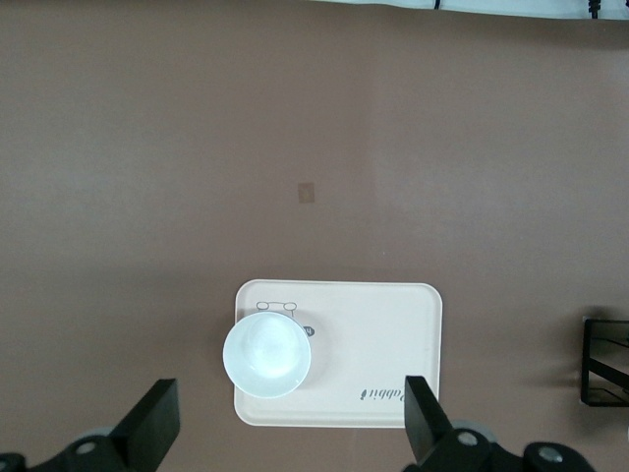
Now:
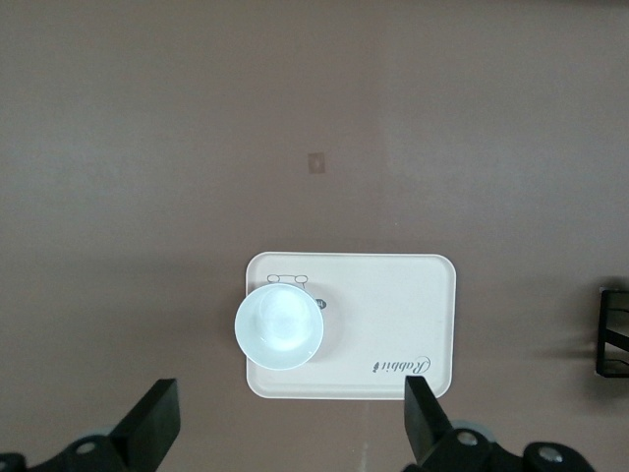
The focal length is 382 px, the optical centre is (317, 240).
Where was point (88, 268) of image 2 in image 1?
[79, 294]
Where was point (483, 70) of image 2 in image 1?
[467, 106]
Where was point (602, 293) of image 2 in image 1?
[586, 322]
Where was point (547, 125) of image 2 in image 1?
[529, 159]
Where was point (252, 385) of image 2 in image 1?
[239, 413]
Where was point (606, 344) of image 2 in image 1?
[590, 373]
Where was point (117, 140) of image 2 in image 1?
[111, 168]
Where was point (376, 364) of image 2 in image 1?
[364, 391]
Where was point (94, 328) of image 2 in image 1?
[83, 354]
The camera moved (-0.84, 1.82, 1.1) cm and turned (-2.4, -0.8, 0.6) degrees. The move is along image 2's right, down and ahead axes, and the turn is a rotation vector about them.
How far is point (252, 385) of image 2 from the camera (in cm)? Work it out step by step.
Match in image 1: (239, 413)
Lens distortion: small
With the camera's turn undone = (239, 413) rotated by (2.4, 0.8, -0.6) degrees = (248, 394)
Shift in y = 394 − 385 = 9 px, too small to triangulate
Estimated depth ≈ 57.2 cm
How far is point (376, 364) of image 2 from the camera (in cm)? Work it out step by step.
Match in image 1: (364, 391)
Lens distortion: small
With the camera's turn undone = (364, 391) rotated by (2.4, 0.8, -0.6) degrees = (370, 373)
Shift in y = 373 − 364 = 9 px, too small to triangulate
Estimated depth ≈ 56.9 cm
